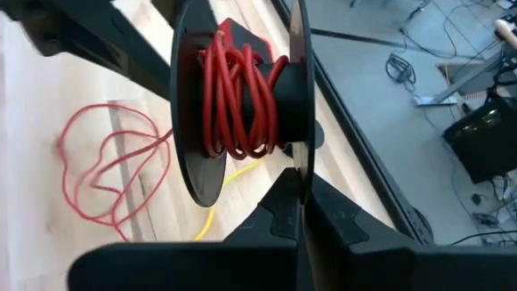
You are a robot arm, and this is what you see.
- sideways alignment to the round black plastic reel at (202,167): Left: 4 centimetres
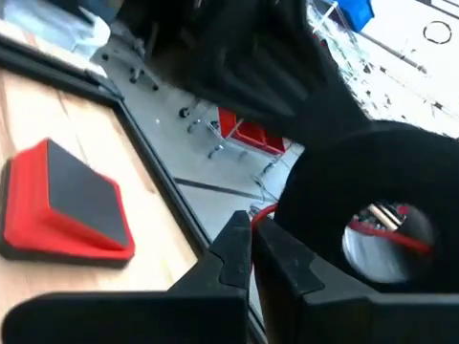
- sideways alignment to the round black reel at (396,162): Right: 5 centimetres
